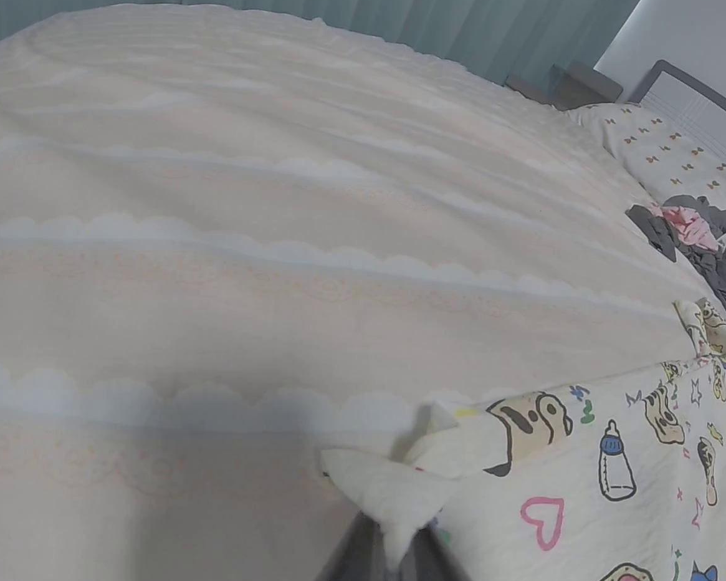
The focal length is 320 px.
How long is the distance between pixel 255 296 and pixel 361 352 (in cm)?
4.7

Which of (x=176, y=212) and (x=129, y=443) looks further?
(x=176, y=212)

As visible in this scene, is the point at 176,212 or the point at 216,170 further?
the point at 216,170

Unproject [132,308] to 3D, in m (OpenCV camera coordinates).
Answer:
(-0.085, 0.004, 0.106)

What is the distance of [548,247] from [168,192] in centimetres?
25.3

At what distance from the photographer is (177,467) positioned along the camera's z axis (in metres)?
0.078

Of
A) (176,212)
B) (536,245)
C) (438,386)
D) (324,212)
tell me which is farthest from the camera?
(536,245)

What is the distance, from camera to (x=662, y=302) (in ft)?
0.846

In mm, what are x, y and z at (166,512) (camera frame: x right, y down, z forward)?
(-56, 59, 69)

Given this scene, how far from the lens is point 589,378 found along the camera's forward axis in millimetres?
146

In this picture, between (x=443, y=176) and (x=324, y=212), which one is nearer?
(x=324, y=212)

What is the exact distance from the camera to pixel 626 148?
30.25 inches

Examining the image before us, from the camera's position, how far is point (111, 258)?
4.60 inches

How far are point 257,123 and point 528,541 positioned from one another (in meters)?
0.283

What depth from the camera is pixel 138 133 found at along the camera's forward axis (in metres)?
0.181

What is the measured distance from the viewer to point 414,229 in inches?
7.27

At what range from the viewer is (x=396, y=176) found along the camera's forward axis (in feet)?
0.729

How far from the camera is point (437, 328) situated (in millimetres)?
139

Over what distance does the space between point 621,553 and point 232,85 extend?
1.382 feet

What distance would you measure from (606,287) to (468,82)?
2.247 ft

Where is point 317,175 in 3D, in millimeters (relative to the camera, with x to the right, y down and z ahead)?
(-28, -70, 194)

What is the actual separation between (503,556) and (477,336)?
0.306ft

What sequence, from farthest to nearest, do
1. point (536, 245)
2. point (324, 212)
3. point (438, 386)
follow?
point (536, 245)
point (324, 212)
point (438, 386)
